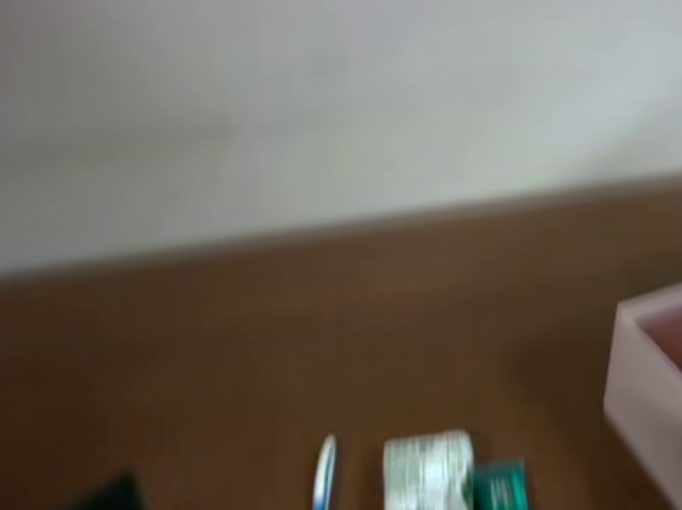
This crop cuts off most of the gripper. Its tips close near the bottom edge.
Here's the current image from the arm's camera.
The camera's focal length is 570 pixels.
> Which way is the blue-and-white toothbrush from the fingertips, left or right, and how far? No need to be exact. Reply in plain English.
About 0.07 m left, I think.
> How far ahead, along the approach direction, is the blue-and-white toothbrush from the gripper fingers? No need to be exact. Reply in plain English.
It's 0.20 m.
